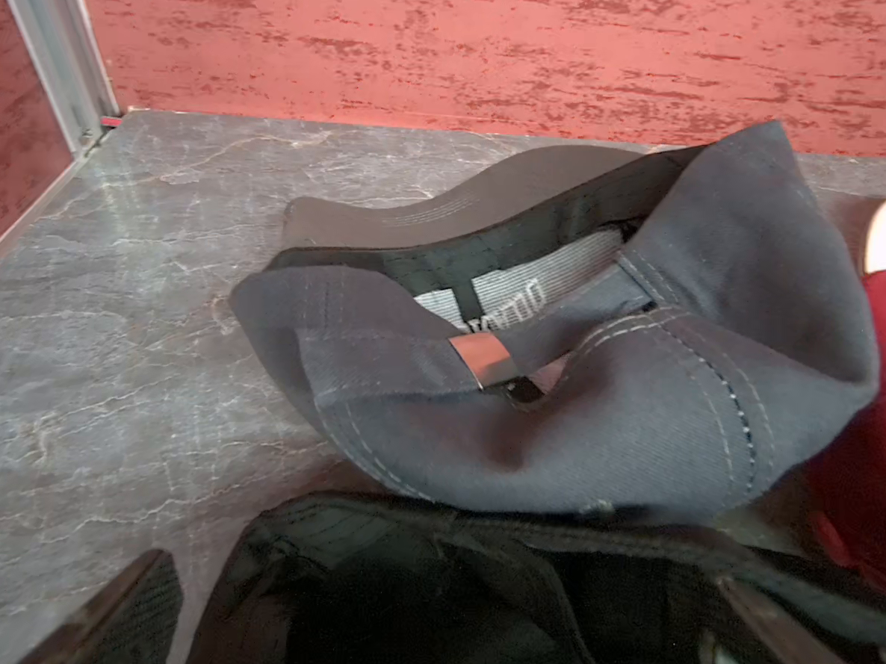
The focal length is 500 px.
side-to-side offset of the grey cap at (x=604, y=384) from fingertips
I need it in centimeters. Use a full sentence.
The off-center distance of the grey cap at (x=604, y=384) from the gripper centerline is 4.2 centimeters right.
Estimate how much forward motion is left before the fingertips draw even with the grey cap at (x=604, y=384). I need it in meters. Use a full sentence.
Along where the gripper points, the separation between its tips and the grey cap at (x=604, y=384) is 0.033 meters.
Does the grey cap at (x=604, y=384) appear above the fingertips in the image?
Yes.
